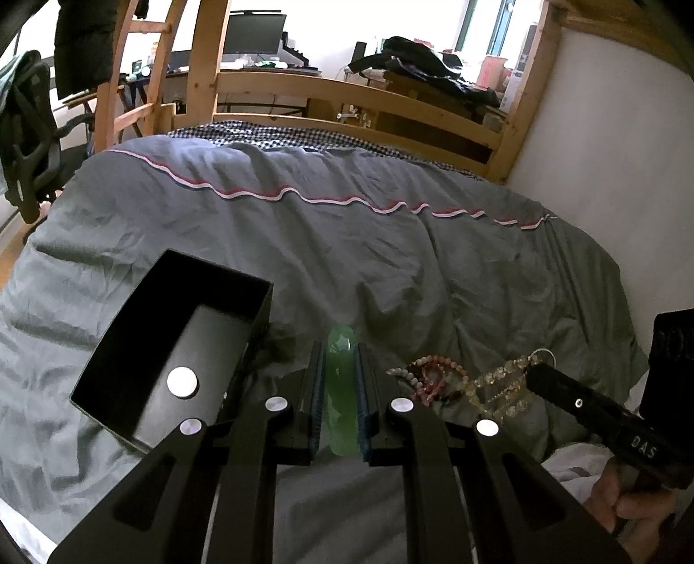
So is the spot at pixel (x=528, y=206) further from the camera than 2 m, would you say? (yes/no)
no
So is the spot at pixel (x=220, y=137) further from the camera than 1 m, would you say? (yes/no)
no
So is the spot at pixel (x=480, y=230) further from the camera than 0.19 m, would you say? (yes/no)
yes
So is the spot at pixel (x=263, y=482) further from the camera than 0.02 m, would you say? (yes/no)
yes
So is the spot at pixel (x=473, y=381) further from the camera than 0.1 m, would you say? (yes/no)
yes
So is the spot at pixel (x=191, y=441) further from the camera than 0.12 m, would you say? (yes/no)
no
